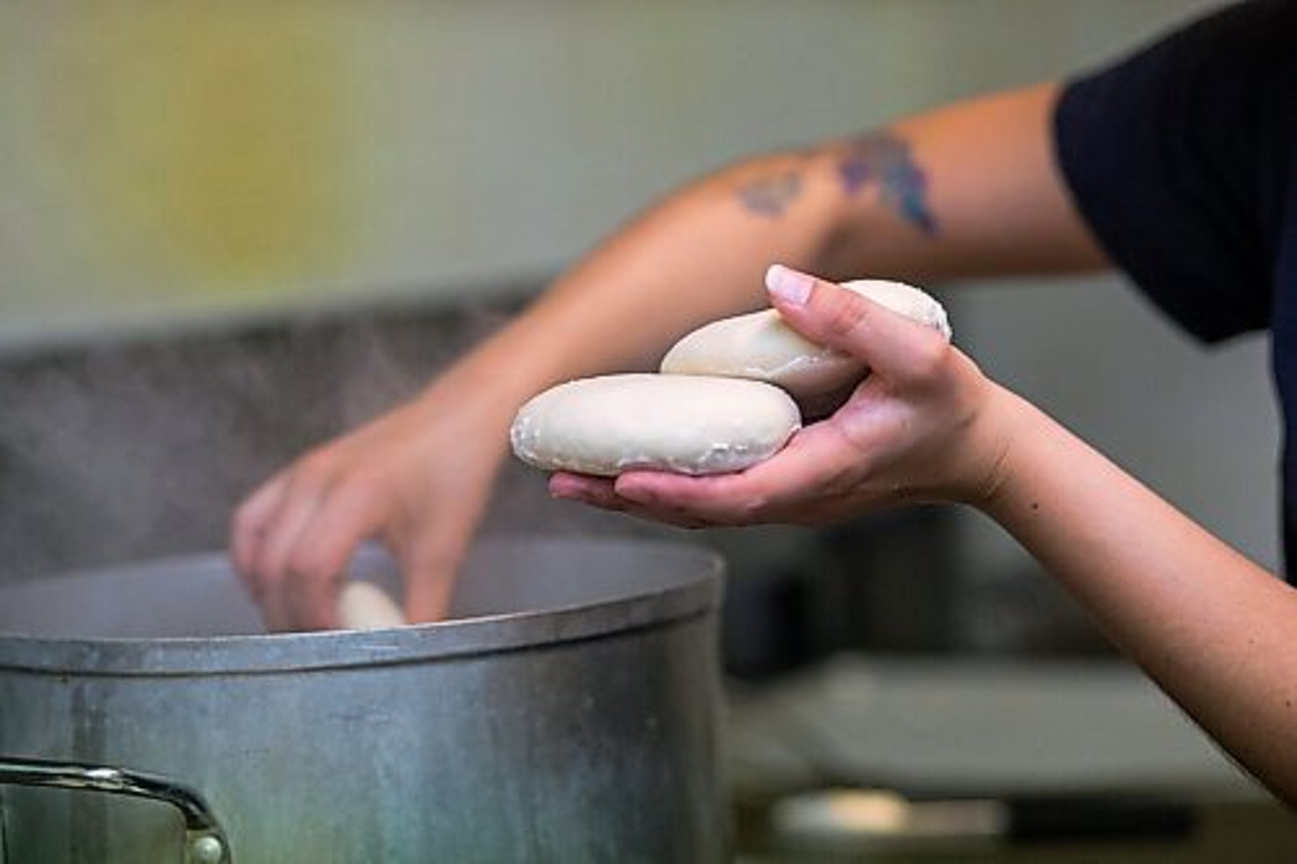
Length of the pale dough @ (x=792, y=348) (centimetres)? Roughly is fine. 11 centimeters or so.
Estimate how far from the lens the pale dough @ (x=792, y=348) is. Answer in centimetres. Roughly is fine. I'd estimate 117 centimeters.
